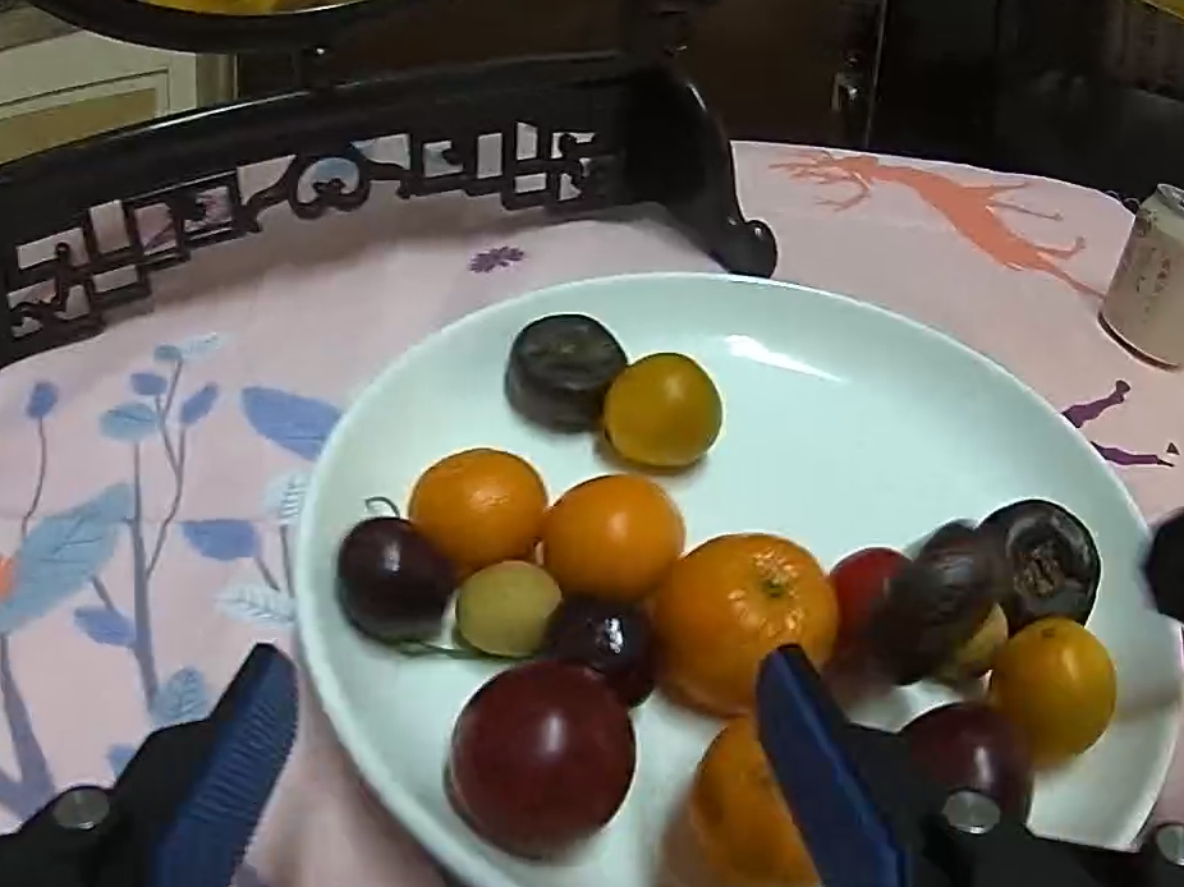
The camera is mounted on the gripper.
Input: Is the strip of image to the left of the wrinkled dark fruit @ x=398, y=586 wider than the strip to its right?
Output: No
Input: After releasing the wrinkled dark fruit @ x=398, y=586, which way in the camera image should the wrist move to get to the red fruit @ x=967, y=747, left or right?
Output: Right
Input: If the goal is to get the white plate @ x=867, y=430 nearer the photo's vertical midline, should I tap its left or right side?
Output: Right
Input: Taking x to grow rightward, would the offset dx = x_centre - x_object for the red fruit @ x=967, y=747 be positive or negative?
Output: Negative
